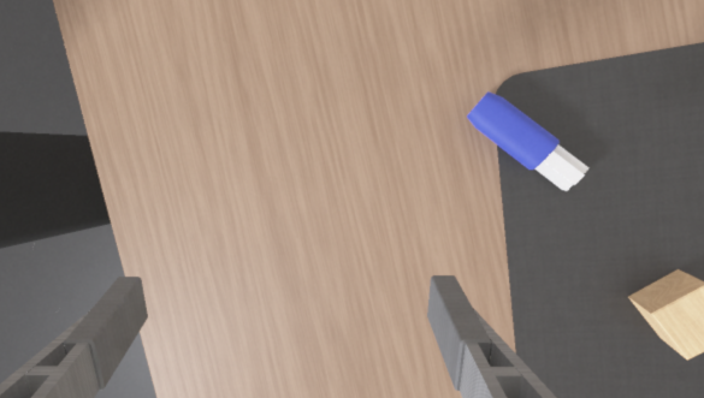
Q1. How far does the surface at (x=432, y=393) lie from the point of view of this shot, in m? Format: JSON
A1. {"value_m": 0.212}

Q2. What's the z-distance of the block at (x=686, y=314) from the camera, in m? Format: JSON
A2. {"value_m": 0.171}

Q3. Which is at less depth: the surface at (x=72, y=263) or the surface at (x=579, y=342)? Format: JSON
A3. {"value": "surface at (x=579, y=342)"}

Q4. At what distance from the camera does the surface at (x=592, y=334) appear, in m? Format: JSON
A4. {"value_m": 0.197}

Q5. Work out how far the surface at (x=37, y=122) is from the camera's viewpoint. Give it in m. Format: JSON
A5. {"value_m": 0.952}

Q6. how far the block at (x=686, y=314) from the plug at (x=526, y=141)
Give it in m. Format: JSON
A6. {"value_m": 0.084}

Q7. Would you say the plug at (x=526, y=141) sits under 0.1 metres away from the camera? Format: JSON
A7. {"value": false}

